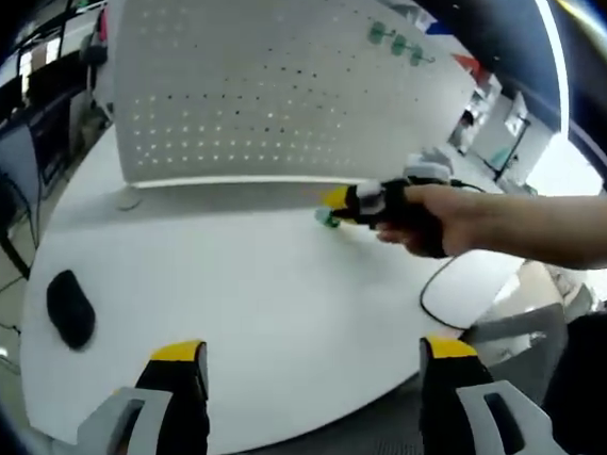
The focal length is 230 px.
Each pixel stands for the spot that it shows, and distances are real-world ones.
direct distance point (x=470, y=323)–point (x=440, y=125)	45.0 cm.
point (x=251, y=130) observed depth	32.5 cm.
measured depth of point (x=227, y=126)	30.3 cm.
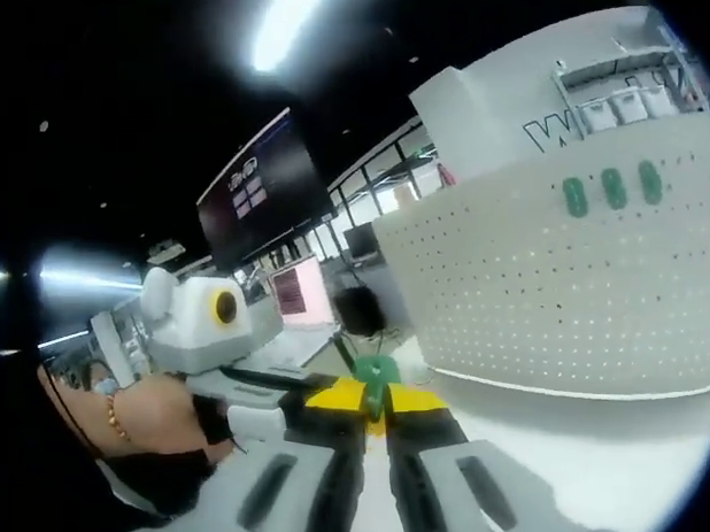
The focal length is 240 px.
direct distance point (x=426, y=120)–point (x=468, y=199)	284.5 cm.
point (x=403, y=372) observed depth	55.8 cm.
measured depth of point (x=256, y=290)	458.3 cm.
